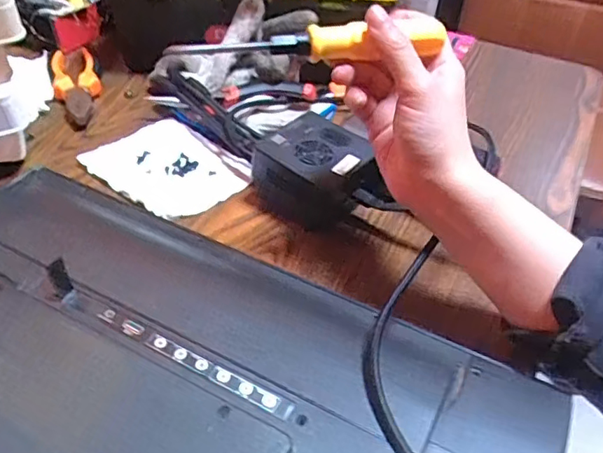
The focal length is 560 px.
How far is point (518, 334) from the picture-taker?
0.328 meters

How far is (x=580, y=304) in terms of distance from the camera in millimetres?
300

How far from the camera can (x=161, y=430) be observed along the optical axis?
0.814 ft

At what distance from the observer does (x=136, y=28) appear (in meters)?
0.573

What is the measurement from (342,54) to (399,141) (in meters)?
0.060

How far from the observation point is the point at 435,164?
1.016ft

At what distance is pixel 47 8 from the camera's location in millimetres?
612

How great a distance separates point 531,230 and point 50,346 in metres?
0.263

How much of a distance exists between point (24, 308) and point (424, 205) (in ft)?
0.742

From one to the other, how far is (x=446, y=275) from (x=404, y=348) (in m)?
0.089

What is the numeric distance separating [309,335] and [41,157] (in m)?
0.310

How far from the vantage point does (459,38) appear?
0.684 metres

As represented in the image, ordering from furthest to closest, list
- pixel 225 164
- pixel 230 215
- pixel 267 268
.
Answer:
pixel 225 164 → pixel 230 215 → pixel 267 268

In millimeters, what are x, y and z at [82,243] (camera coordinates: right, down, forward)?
(-142, 11, 364)

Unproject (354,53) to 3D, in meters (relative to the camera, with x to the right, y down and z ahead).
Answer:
(0.030, -0.099, 0.318)

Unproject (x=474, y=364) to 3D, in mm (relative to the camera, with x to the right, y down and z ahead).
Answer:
(100, 80, 319)

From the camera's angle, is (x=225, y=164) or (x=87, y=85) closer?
(x=225, y=164)

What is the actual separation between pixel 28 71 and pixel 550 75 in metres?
0.562

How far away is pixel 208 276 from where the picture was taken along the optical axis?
14.31 inches

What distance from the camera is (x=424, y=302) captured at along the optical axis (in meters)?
0.393

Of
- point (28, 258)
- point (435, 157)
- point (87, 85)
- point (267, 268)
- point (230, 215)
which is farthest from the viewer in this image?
point (87, 85)

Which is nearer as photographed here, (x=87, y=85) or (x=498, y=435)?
(x=498, y=435)

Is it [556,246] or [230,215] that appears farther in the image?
[230,215]
